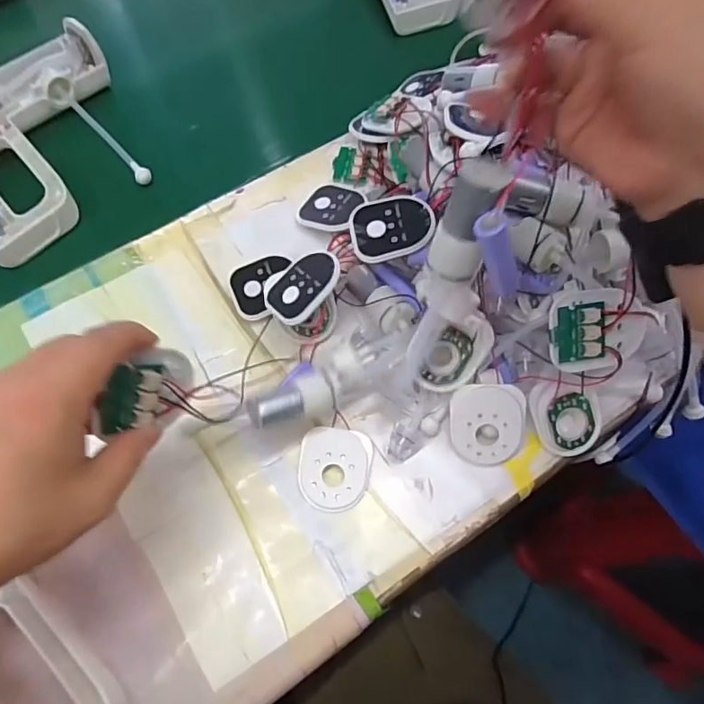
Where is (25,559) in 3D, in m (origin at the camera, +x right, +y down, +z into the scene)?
(-0.120, 0.076, 0.173)

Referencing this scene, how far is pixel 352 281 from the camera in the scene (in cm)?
39.2

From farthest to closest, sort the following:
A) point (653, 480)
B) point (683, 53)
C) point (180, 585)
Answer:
1. point (653, 480)
2. point (180, 585)
3. point (683, 53)

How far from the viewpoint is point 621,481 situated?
84.3 cm

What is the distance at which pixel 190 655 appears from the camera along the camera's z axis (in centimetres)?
28.6

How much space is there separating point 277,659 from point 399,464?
14.8cm

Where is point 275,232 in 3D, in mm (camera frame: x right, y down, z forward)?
(-66, -99, 434)

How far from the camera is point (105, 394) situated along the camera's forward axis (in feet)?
0.74

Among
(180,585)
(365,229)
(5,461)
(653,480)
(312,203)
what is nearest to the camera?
(5,461)

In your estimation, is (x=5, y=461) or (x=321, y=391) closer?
(x=5, y=461)

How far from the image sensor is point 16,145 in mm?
458

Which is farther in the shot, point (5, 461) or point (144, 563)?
point (144, 563)

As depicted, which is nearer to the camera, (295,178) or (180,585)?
(180,585)

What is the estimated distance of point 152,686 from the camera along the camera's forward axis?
0.28 metres

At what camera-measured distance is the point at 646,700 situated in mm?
811

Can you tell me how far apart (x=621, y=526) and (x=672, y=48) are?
33.93 inches

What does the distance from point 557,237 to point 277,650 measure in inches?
12.32

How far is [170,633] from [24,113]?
0.47 metres

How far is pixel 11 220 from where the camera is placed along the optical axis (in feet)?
1.40

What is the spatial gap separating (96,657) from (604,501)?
846 millimetres

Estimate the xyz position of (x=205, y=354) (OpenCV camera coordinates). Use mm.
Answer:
(-113, 3, 382)

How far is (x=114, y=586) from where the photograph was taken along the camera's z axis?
299 mm

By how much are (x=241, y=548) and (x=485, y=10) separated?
0.31 m
